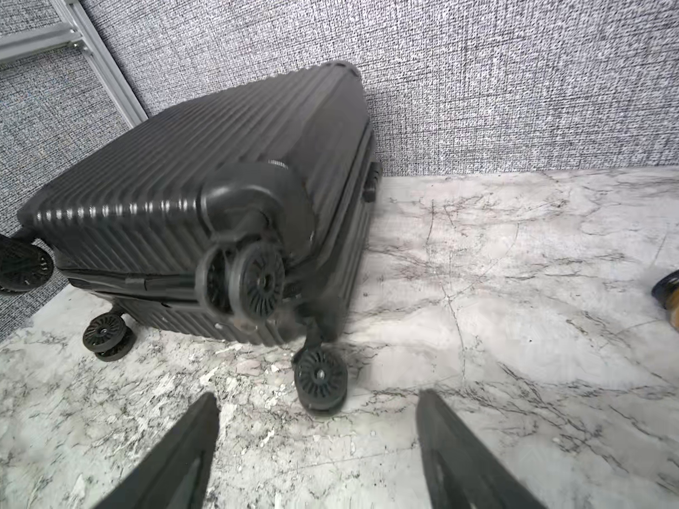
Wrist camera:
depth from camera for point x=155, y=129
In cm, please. About 39cm.
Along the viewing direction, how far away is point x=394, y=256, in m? About 0.43m.
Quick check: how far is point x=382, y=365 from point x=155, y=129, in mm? About 428mm.
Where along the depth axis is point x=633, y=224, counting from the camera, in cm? About 37cm.
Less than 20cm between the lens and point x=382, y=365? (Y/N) N.
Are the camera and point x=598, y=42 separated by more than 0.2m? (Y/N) Y.
